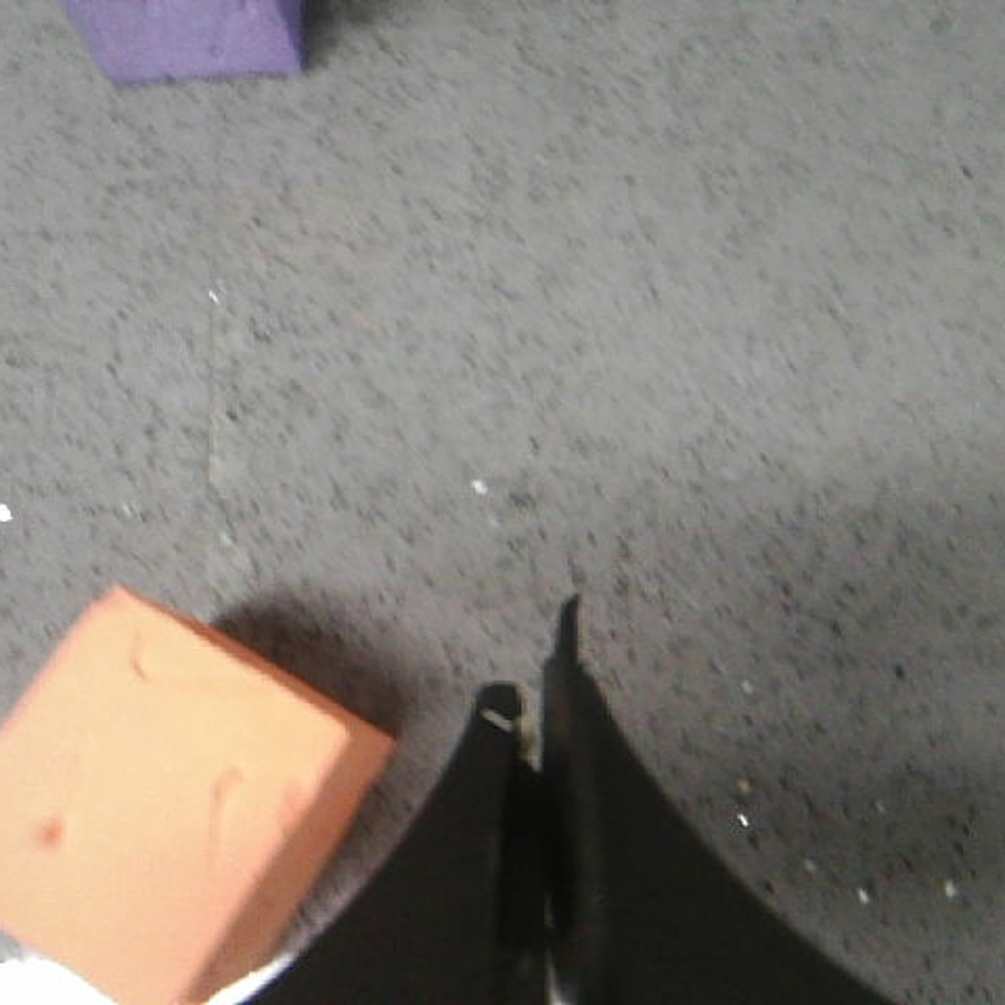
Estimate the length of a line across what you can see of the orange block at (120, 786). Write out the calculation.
Physical span ≈ 7.5 cm
Endpoints: (9, 717), (301, 898)
Apparent span = √((301 - 9)² + (898 - 717)²) = 344 px
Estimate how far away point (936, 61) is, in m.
0.311
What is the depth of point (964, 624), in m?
0.261
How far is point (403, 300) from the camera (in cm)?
29.4
